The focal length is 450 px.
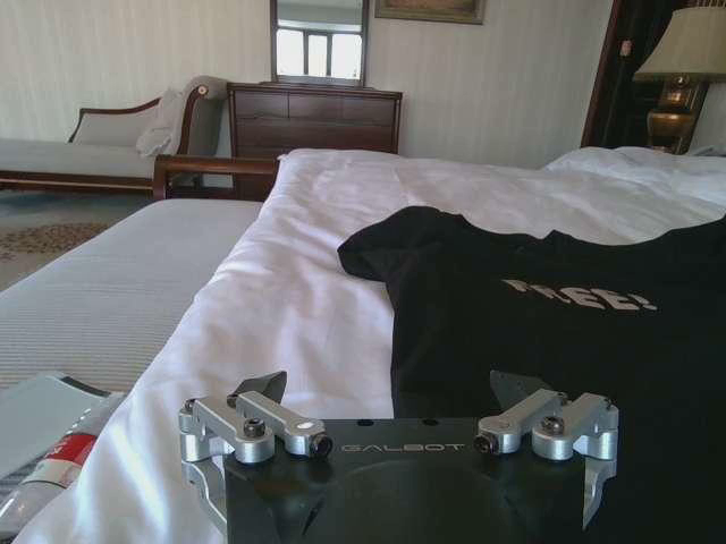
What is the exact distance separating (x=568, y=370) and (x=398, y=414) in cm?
15.3

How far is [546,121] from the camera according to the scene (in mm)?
3569

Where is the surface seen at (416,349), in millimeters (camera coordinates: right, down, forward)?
(41, 58, 363)

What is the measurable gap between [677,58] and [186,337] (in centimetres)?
269.4

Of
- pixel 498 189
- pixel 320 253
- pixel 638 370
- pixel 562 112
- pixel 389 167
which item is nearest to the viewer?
pixel 638 370

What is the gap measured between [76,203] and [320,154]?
98.03 inches

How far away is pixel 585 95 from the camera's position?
138.35 inches

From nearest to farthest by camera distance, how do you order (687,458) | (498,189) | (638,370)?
(687,458), (638,370), (498,189)

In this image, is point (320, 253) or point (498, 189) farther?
point (498, 189)

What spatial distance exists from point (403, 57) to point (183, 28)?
5.273 ft

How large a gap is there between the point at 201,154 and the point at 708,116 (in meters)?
3.056

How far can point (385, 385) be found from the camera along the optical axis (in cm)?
34.5

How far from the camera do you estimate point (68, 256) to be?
3.355 ft

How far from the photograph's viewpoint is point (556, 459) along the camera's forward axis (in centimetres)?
12.9

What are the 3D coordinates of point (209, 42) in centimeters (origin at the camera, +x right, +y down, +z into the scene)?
(-114.1, -171.7, 323.0)

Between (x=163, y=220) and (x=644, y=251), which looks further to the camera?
(x=163, y=220)

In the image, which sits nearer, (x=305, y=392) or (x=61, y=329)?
(x=305, y=392)

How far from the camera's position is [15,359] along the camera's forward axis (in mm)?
631

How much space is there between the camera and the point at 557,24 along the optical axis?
3316mm

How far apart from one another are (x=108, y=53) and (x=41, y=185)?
3.621 ft

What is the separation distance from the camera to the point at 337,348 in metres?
0.388

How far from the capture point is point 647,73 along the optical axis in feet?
7.560

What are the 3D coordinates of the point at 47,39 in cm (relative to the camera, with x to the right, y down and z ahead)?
(-227.9, -170.9, 316.8)
